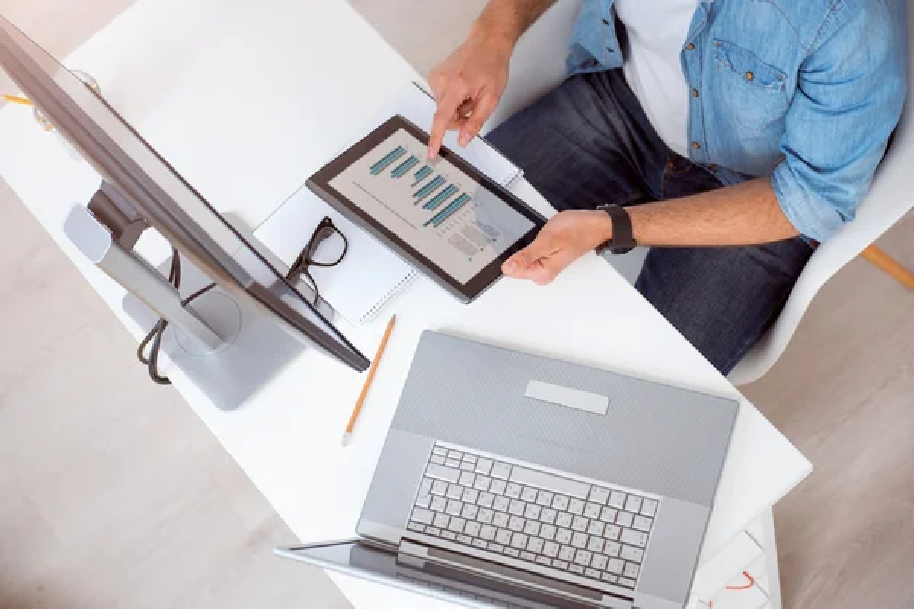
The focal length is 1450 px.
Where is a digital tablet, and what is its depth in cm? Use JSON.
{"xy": [427, 207], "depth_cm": 175.9}
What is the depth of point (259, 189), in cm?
186.0
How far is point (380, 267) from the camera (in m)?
1.787
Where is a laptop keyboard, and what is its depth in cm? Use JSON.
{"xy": [532, 518], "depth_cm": 166.9}
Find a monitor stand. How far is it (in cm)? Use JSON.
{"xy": [195, 328], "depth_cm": 173.3}
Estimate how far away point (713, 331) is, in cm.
190.6
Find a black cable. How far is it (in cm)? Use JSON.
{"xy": [163, 325], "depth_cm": 179.4}
